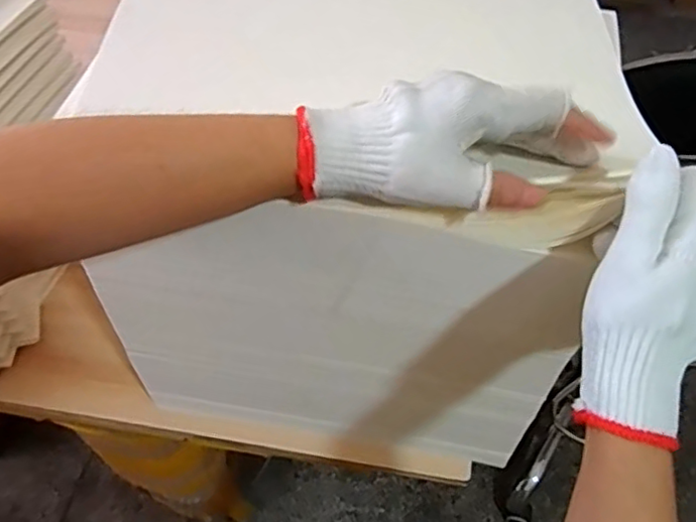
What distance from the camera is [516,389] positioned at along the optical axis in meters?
0.498

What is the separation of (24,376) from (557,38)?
2.058ft

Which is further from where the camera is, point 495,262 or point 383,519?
point 383,519

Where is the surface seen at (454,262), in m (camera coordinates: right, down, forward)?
(0.067, 0.001, 0.384)

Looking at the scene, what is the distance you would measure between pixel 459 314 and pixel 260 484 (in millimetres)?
1090

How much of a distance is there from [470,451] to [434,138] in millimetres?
390

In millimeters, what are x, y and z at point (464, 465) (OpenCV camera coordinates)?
(120, 209, 625)

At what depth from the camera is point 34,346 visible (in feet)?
2.311

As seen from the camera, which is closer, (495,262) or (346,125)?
(346,125)

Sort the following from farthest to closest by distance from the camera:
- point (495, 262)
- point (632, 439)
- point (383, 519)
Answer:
1. point (383, 519)
2. point (495, 262)
3. point (632, 439)

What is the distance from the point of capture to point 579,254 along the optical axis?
13.95 inches

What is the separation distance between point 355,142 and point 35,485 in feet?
4.480

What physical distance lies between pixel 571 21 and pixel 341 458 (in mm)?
464

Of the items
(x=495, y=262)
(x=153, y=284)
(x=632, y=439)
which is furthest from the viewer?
(x=153, y=284)

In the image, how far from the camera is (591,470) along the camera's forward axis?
1.010 feet

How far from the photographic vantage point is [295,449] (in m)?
0.658

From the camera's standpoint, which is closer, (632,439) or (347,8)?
(632,439)

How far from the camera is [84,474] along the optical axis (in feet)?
4.528

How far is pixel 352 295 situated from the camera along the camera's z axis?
43.8cm

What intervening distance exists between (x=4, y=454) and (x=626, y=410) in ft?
4.874

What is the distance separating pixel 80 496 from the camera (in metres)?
1.359

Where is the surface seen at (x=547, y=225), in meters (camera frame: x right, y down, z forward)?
(0.113, -0.020, 0.346)

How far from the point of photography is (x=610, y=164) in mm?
362
